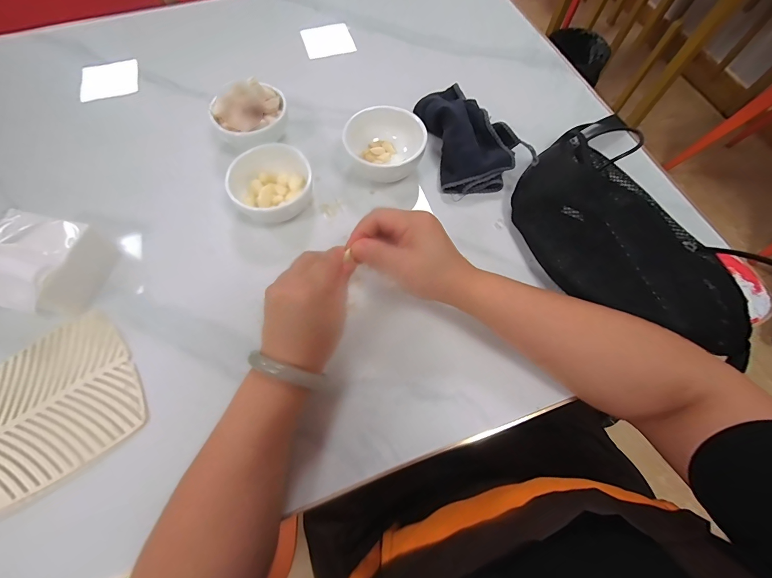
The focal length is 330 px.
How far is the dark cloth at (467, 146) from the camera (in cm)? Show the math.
Edge pixels: (455, 83), (494, 192)
True span ≈ 14.7 cm
Span in pixels = sqrt((494 - 455)^2 + (192 - 83)^2) = 116 px
Depth = focal length * true span / span in pixels = 330 * 14.7 / 116 = 41.8 cm
